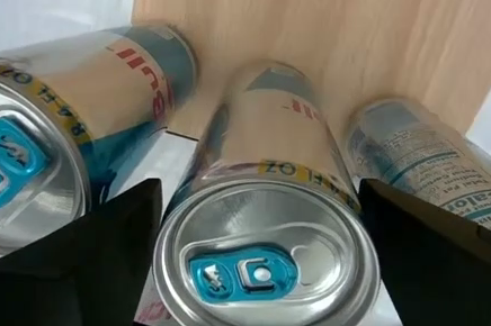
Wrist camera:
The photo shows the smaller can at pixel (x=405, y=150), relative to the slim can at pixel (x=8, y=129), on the right.
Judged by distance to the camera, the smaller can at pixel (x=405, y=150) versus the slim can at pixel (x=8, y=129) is farther.
